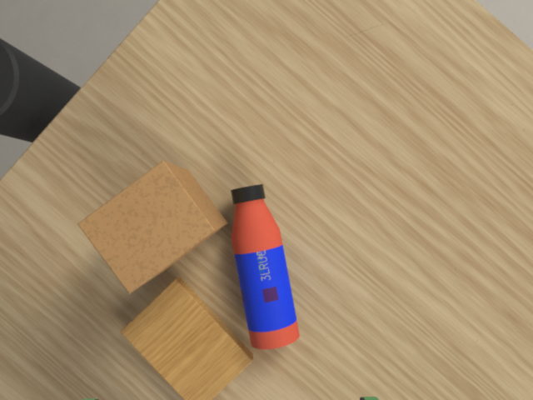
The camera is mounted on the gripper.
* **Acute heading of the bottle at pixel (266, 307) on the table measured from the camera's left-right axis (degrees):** 79
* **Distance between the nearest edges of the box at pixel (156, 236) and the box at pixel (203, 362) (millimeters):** 13
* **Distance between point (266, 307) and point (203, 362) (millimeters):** 87
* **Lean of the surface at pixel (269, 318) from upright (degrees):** 88
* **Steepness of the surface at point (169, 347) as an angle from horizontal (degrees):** 0
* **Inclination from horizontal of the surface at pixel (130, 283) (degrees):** 0
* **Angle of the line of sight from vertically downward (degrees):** 0
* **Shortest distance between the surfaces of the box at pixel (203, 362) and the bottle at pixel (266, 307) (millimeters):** 12
